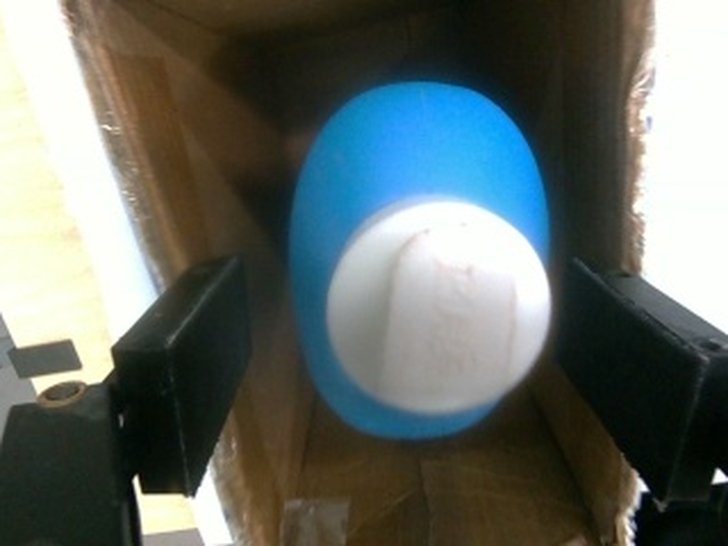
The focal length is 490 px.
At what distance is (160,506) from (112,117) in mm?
327

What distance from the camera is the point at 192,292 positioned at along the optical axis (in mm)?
78

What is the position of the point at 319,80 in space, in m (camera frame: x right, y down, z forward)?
(-0.022, -0.094, 0.240)

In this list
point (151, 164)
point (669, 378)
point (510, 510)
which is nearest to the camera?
point (669, 378)

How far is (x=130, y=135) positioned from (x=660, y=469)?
0.338 feet

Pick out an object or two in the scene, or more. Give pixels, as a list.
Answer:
- blue bottle (419, 228)

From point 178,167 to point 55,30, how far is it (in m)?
0.197

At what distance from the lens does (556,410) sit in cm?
15.9

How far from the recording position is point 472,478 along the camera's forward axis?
0.156 metres

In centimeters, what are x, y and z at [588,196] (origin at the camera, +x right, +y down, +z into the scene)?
(5.1, -1.7, 11.3)

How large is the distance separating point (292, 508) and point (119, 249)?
0.609 feet

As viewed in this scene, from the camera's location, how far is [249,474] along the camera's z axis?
122 millimetres

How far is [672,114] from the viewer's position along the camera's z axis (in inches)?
9.58

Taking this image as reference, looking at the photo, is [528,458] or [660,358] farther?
[528,458]

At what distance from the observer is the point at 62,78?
0.789ft

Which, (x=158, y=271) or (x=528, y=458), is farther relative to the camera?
(x=528, y=458)

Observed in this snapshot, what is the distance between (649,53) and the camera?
8.9 cm

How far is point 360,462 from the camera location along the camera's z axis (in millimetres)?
168
